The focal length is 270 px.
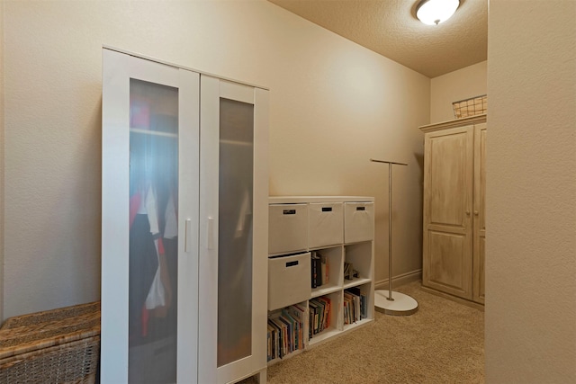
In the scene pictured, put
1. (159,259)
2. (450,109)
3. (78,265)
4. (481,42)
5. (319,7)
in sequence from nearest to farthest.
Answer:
(159,259), (78,265), (319,7), (481,42), (450,109)

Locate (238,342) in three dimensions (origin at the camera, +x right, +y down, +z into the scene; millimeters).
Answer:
(-283, 868, 1536)

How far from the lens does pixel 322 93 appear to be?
8.62ft

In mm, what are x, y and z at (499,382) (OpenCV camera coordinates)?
(599, 539, 751)

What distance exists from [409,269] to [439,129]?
1.76 meters

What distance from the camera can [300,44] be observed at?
8.05 feet

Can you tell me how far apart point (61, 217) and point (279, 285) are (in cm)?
138

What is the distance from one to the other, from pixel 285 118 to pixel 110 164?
152 cm

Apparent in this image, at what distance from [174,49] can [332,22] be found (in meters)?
1.52

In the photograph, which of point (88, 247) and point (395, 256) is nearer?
point (88, 247)

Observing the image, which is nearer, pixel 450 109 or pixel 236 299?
pixel 236 299

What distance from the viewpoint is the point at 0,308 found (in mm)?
1363

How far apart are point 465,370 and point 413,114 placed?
2839 millimetres

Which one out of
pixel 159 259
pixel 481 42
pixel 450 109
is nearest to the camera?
pixel 159 259

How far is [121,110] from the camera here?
1.20 meters

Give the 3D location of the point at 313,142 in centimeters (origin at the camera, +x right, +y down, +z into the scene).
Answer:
(25, -48, 257)

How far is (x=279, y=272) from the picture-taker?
1.86m

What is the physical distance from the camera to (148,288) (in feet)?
4.23

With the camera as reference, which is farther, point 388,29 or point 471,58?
point 471,58

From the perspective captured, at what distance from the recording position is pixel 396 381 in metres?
1.66

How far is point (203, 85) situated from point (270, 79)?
1.02 metres

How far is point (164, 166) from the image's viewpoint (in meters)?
1.32

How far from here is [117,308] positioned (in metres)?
1.20
